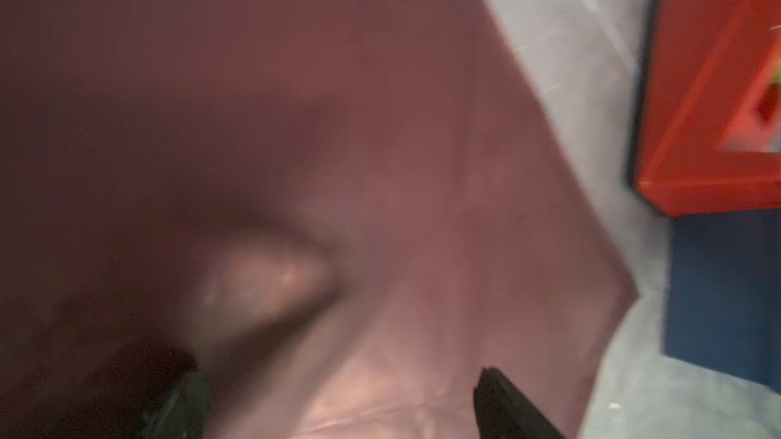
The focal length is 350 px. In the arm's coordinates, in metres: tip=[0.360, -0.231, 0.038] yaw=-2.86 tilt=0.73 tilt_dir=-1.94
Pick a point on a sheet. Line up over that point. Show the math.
Sheet: pixel (245, 93)
Going straight down, the gripper lands at: (303, 354)
Offset right in the picture ≈ -0.023 m
Offset up in the picture ≈ 0.083 m
Picture right, in the arm's axes = (cos(yaw), sin(yaw)) = (cos(-2.86), sin(-2.86)) = (-0.961, -0.278)
Picture up, in the arm's axes = (-sin(yaw), cos(yaw)) = (0.278, -0.961)
Move = offset right × picture right + offset up × picture up = -0.023 × (-0.961, -0.278) + 0.083 × (0.278, -0.961) = (0.045, -0.073) m
Goal = tip + move = (0.360, -0.231) + (0.045, -0.073) = (0.405, -0.304) m
Distance to move = √(0.045² + (-0.073)²) = 0.086 m
Lined up already (within 0.02 m)? 0.086 ≥ 0.02, so no
